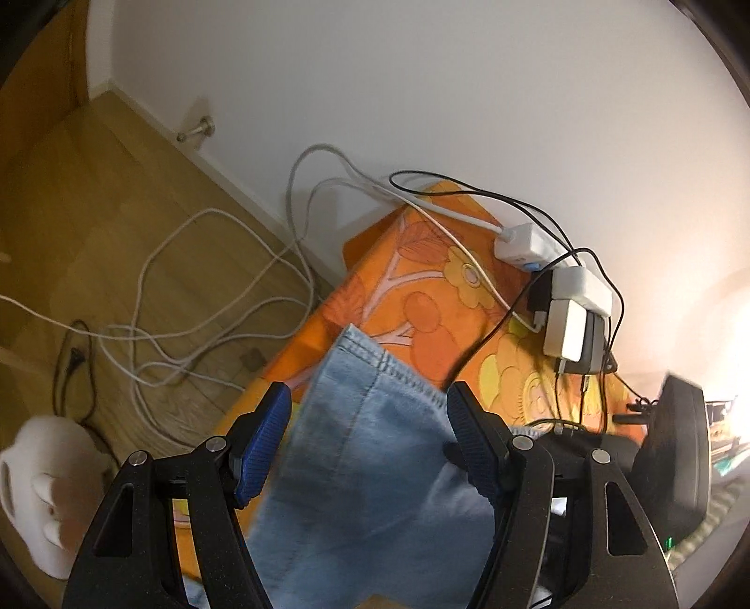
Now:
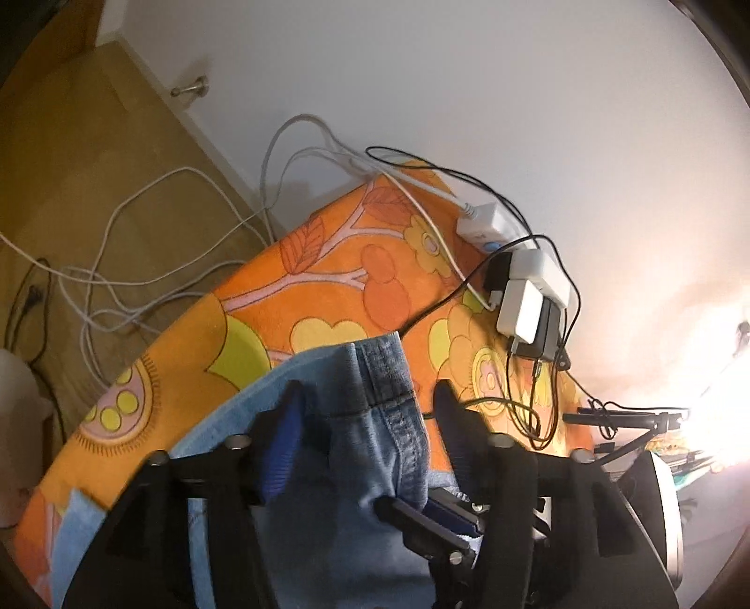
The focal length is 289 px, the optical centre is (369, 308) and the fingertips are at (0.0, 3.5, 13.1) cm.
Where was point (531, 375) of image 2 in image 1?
[580, 388]
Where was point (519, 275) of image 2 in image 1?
[561, 294]
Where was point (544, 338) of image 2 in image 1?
[590, 353]
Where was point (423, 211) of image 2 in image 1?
[458, 242]
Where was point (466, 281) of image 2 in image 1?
[511, 309]
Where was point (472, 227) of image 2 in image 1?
[510, 251]
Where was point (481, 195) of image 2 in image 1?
[515, 213]
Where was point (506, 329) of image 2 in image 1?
[553, 352]
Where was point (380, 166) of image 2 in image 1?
[407, 197]
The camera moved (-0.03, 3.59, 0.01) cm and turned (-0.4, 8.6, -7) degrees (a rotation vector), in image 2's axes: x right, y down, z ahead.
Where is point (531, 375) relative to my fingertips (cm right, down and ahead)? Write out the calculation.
In image 1: (580, 388)
Lens distortion: too large to triangulate
Depth by eye ≈ 26.0 cm
Right of the camera ≈ 16.9 cm
Down from the camera ≈ 6.9 cm
From the fingertips = (right, down, depth) - fingertips = (16.9, 6.9, 26.0) - (0.0, 3.5, 13.1) = (16.9, 3.4, 12.9) cm
Between the fingers? no
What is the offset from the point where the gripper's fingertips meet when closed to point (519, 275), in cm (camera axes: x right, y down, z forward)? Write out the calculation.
In image 1: (561, 294)
Lens distortion: too large to triangulate
Depth by eye ≈ 24.4 cm
Right of the camera ≈ 14.1 cm
Down from the camera ≈ -3.1 cm
From the fingertips = (right, down, depth) - fingertips = (14.1, -3.1, 24.4) - (0.0, 3.5, 13.1) = (14.1, -6.6, 11.3) cm
Between the fingers? no
